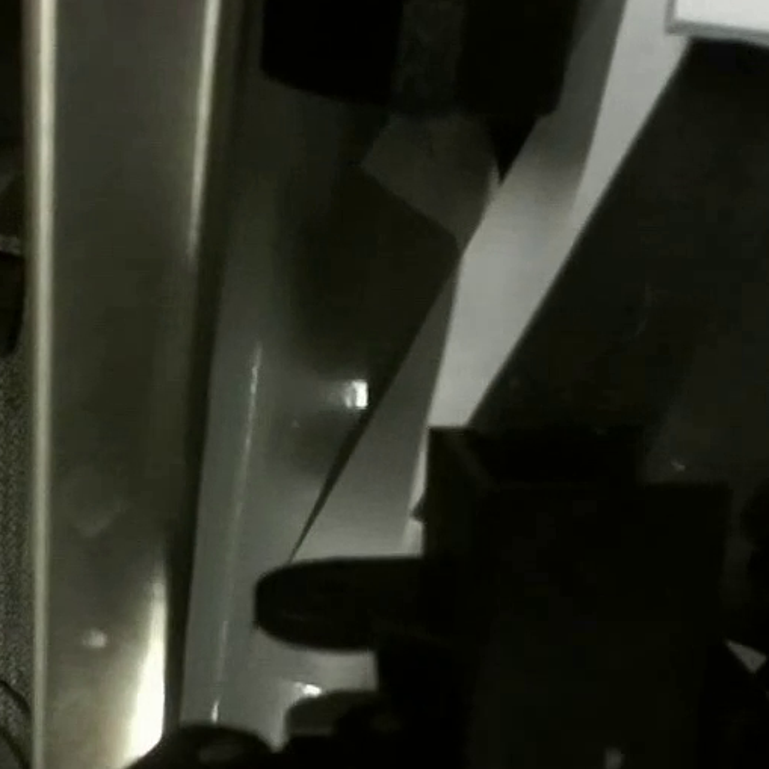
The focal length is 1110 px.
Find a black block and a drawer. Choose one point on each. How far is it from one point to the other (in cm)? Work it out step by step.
Black block: pixel (597, 620), depth ≈ 13.4 cm
Drawer: pixel (129, 392), depth ≈ 11.4 cm
Offset across the image ≈ 5.9 cm
Depth offset = 13.4 - 11.4 = 2.0 cm
Total distance = sqrt(offset across the image^2 + depth offset^2) = sqrt(5.9^2 + 2.0^2) = 6.2 cm
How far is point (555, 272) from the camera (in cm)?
17.6
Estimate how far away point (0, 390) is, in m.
0.97
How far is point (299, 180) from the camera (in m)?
0.17
